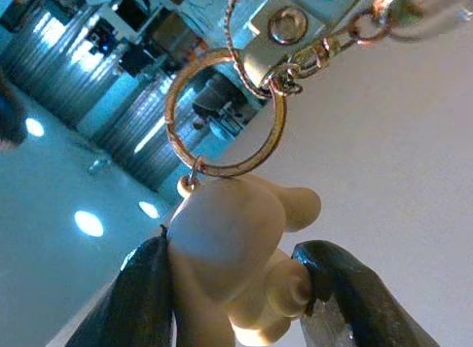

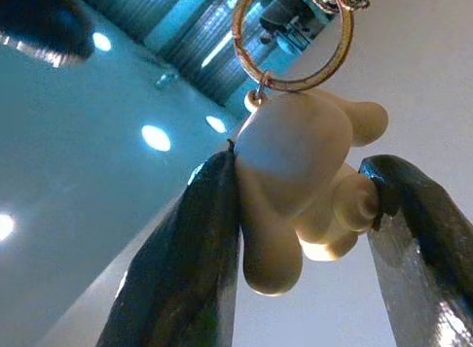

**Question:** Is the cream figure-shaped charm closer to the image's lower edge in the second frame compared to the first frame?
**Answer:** no

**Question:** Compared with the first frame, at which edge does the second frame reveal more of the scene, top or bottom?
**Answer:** bottom

